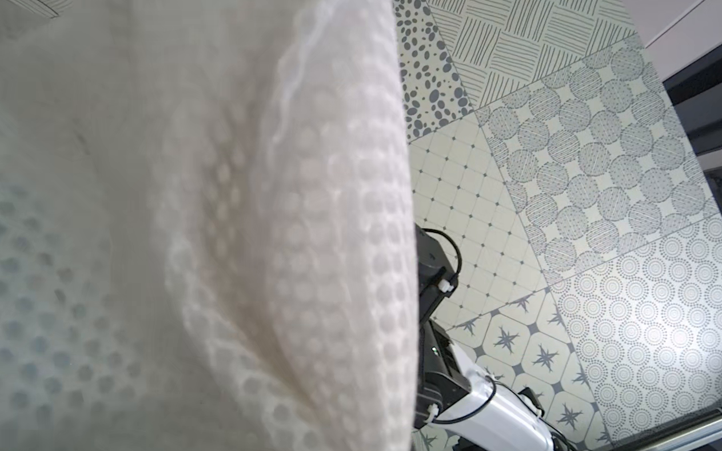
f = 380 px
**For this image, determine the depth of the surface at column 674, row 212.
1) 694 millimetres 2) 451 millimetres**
1) 694 millimetres

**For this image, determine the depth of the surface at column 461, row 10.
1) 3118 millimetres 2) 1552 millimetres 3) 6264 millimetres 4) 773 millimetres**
4) 773 millimetres

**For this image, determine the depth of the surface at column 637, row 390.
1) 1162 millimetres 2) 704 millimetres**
2) 704 millimetres

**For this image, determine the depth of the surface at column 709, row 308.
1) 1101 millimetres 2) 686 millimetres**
2) 686 millimetres

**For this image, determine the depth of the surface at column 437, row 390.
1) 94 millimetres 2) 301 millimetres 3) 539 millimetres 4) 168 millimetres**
2) 301 millimetres

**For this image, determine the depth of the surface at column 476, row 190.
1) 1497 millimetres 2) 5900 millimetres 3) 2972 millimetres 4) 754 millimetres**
4) 754 millimetres

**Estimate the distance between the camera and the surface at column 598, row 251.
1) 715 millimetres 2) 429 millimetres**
1) 715 millimetres

